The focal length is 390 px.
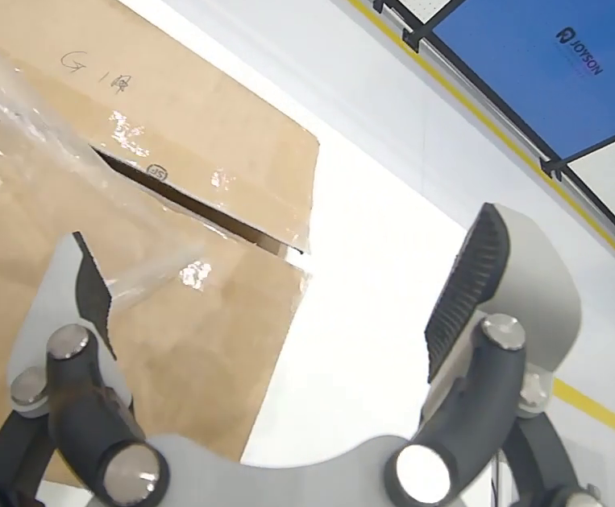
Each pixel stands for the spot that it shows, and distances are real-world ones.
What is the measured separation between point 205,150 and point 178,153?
17mm

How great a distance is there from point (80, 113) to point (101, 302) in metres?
0.117

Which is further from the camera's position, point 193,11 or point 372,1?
point 372,1

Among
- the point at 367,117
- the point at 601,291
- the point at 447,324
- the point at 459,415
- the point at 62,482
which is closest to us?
the point at 459,415

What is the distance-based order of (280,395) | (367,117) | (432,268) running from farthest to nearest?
(367,117)
(432,268)
(280,395)

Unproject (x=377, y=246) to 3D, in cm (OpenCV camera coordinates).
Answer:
(9.0, -0.3, 53.7)

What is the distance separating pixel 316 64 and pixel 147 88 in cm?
161.3

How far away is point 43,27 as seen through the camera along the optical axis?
178 millimetres

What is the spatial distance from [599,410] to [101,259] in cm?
269.2

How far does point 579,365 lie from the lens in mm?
2186

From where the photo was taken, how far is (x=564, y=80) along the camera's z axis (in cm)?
226.4

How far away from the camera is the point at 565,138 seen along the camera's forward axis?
8.569ft

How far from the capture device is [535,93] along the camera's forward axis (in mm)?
2390

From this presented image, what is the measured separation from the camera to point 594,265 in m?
2.759

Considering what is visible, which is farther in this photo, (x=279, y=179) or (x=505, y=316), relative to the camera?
(x=279, y=179)

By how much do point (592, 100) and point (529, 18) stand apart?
729 mm

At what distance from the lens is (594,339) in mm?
2381

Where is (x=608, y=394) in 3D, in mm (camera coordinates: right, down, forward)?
(1658, 794, 2270)

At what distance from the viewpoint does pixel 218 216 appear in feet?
0.668

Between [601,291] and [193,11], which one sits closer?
[193,11]

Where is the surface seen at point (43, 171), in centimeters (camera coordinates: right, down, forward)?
(-11.3, -3.3, 15.7)

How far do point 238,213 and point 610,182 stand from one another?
3478mm

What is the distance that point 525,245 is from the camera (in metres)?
0.088
